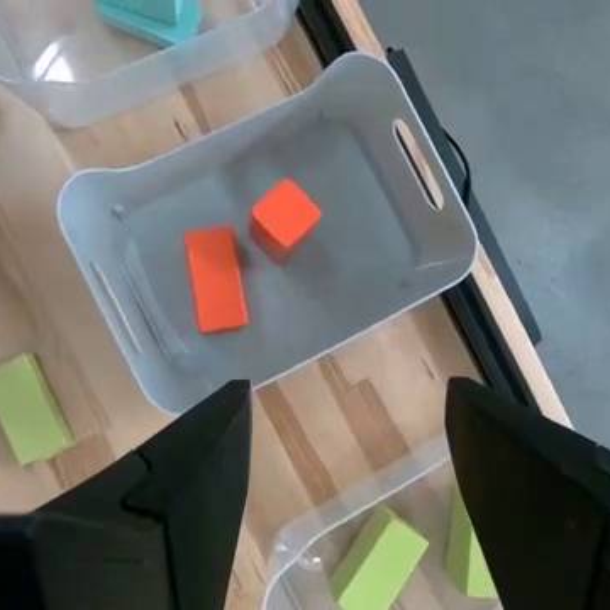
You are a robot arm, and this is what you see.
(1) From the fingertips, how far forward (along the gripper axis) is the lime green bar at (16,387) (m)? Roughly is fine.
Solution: Estimated 0.20 metres.
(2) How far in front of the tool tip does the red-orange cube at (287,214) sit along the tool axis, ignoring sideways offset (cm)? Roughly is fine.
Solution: 21 centimetres.
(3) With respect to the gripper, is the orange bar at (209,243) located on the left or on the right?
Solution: Left, as far as I can tell.
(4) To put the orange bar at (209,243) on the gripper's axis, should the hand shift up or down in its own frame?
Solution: To aim directly at the orange bar at (209,243), the end effector must shift, in its own frame, down.
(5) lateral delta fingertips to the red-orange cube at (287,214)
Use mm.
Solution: Should be 21 millimetres to the left.
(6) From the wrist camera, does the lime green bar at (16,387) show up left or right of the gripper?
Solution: Pretty sure it's left.
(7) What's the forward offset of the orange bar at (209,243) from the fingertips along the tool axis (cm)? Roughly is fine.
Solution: 23 centimetres.
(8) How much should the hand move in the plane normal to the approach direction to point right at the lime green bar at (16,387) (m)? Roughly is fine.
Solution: The gripper should go 0.19 metres to the left and 0.11 metres down.
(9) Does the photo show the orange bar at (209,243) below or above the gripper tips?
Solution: In the photo, the orange bar at (209,243) is above the gripper tips.
